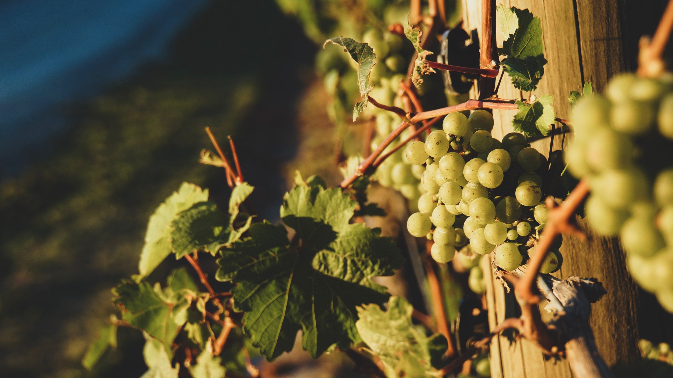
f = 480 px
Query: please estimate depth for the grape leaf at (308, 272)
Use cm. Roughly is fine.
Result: 31
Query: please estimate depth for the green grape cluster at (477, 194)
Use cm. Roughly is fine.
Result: 24
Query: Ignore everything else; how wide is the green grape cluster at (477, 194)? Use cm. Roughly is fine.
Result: 8
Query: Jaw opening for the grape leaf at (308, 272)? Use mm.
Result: 101
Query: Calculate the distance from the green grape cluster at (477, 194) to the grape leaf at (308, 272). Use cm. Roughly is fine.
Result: 12
